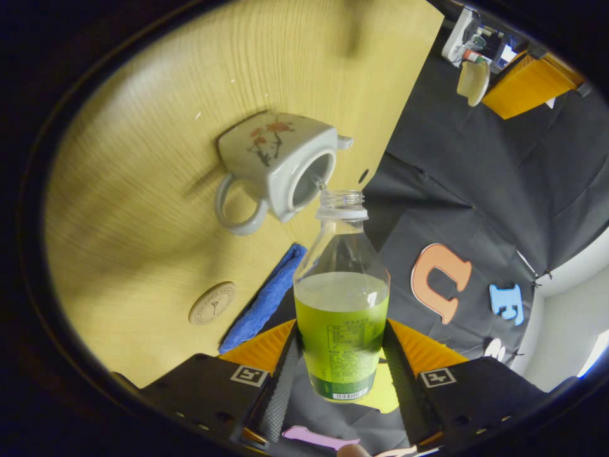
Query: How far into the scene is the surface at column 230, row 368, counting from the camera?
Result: Roughly 6.7 cm from the viewpoint.
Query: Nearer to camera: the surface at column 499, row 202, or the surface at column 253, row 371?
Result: The surface at column 253, row 371 is closer.
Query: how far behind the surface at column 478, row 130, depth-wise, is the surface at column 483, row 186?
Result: About 19.0 cm further away.
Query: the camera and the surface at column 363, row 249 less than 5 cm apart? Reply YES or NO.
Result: NO
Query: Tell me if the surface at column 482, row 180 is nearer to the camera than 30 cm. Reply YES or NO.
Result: NO
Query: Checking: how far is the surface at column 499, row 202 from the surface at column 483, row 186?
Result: Estimated: 14.7 cm.
